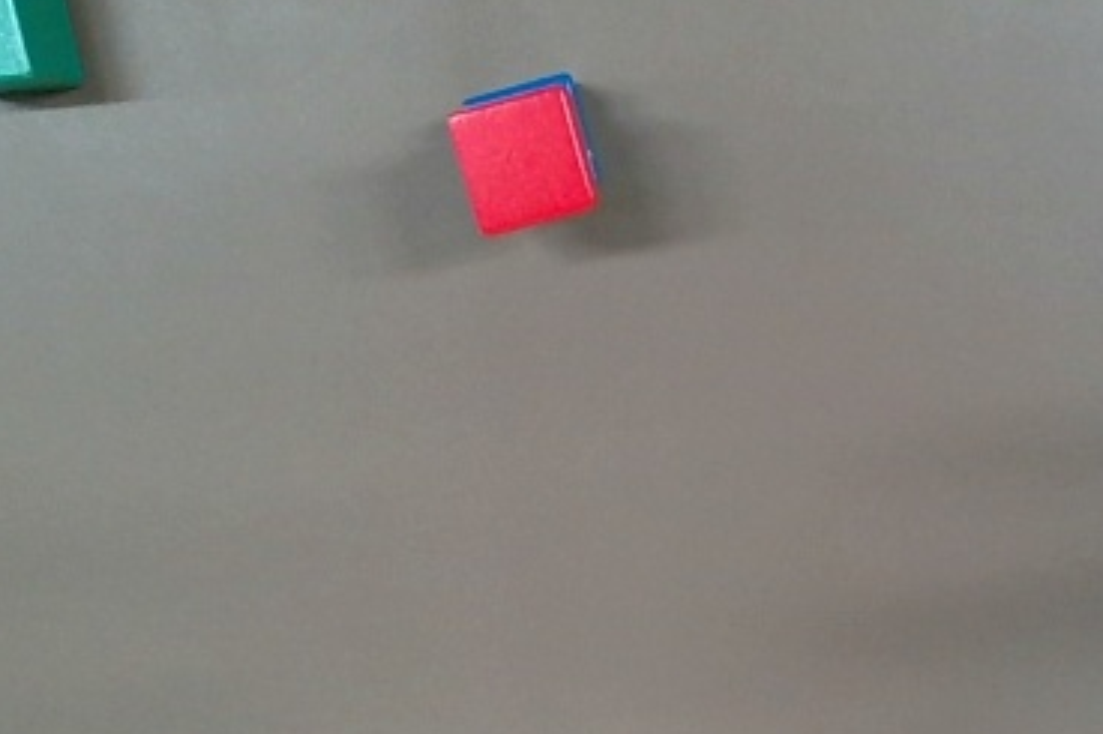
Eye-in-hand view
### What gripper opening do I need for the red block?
Roughly 5.7 centimeters

